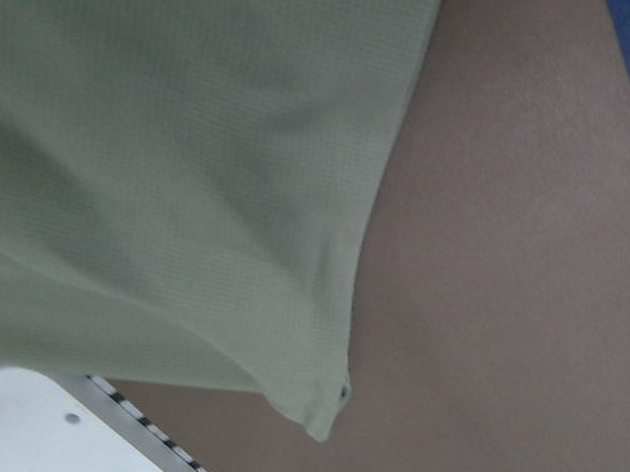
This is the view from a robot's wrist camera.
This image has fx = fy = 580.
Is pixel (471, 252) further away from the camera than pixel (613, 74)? yes
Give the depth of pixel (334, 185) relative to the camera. 23.4 centimetres
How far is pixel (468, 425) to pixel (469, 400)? 1.7 centimetres
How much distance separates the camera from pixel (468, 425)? 29.9 centimetres
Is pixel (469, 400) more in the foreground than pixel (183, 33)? no
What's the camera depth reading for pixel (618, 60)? 21.1 centimetres
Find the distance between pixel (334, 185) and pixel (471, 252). 7.0 centimetres
